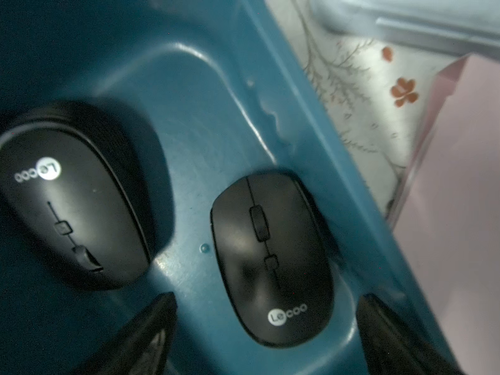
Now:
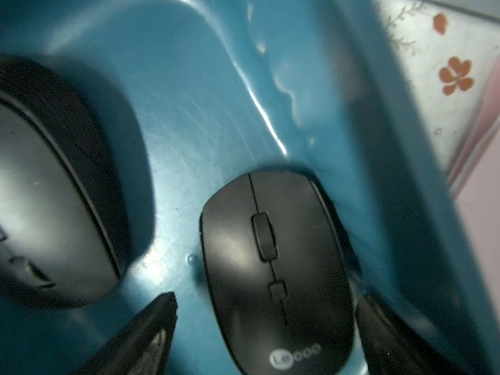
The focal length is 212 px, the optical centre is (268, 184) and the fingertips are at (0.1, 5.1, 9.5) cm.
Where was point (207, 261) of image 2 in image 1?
[217, 244]
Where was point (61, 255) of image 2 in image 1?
[109, 245]
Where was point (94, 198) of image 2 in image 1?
[132, 201]
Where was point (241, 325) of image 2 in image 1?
[245, 291]
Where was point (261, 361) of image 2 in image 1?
[261, 320]
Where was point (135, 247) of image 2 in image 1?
[160, 240]
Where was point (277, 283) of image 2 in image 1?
[271, 257]
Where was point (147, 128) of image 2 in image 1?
[167, 146]
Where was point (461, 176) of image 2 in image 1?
[414, 168]
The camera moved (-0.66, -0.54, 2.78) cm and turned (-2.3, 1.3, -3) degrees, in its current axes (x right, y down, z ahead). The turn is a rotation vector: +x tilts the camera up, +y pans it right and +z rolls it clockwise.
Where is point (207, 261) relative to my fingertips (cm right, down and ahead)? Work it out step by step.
Same point in image 1: (217, 244)
Lens distortion: small
With the camera's turn undone = (217, 244) rotated by (2.3, -1.3, 3) degrees = (210, 232)
Parallax in y = 232 - 261 = -29 px
Pixels from centre = 232 - 184 = 48 px
Depth = (focal length * move down - pixels from centre * move ahead) / parallax = (212 * (-0.54) - 48 * 2.78) / (-29) = (-114.48 - 133.44) / (-29) = -247.92 / (-29) = 8.5 cm
Right of the camera ~ -2.5 cm
Down from the camera ~ 2.9 cm
From the fingertips = (right, down, depth) - fingertips = (-2.5, 2.9, 8.5) - (0.1, 5.1, 9.5) = (-2.6, -2.2, -1.0) cm
Between the fingers? no
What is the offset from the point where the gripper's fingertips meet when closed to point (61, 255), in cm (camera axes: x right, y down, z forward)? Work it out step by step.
Same point in image 1: (109, 245)
Lens distortion: small
With the camera's turn undone = (109, 245) rotated by (2.3, -1.3, 3) degrees = (100, 228)
Parallax in x = 100 - 61 = 39 px
Pixels from centre = 100 - 268 = -168 px
Depth = (focal length * move right - pixels from centre * move ahead) / parallax = (212 * (-0.66) - (-168) * 2.78) / 39 = (-139.92 - (-467.04)) / 39 = 327.12 / 39 = 8.4 cm
Right of the camera = (x - centre x) * depth / focal length = (61 - 268) * 8.4 / 212 = -8.2 cm
Down from the camera = (y - centre y) * depth / focal length = (255 - 184) * 8.4 / 212 = 2.8 cm
From the fingertips = (right, down, depth) - fingertips = (-8.2, 2.8, 8.4) - (0.1, 5.1, 9.5) = (-8.3, -2.3, -1.1) cm
Between the fingers? no
